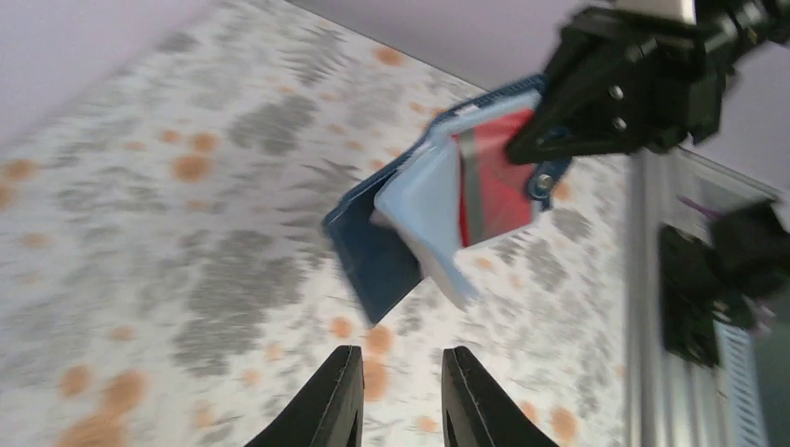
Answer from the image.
Along the camera's viewing axis, the red credit card at (497, 211) is 26.8 cm out.
The TCP must translate sideways to align with the red credit card at (497, 211), by 6.3 cm to the right.
The remaining forward travel before the fingers are even with the blue card holder at (379, 264) is 13.0 cm.
The left-right offset of the blue card holder at (379, 264) with respect to the end effector is 1.3 cm to the left.
